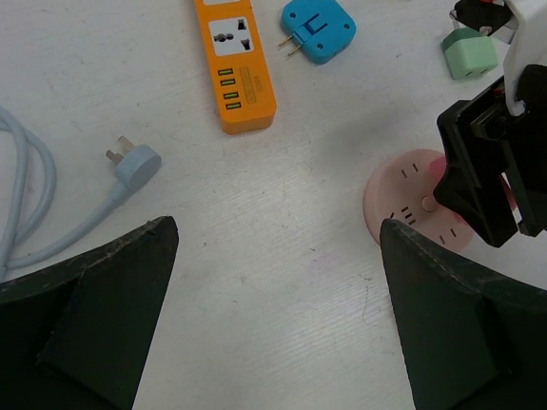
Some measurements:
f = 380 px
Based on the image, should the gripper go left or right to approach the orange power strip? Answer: left
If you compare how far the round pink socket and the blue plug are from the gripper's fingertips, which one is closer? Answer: round pink socket
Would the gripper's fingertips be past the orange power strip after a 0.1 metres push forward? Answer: No.
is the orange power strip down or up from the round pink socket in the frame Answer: up
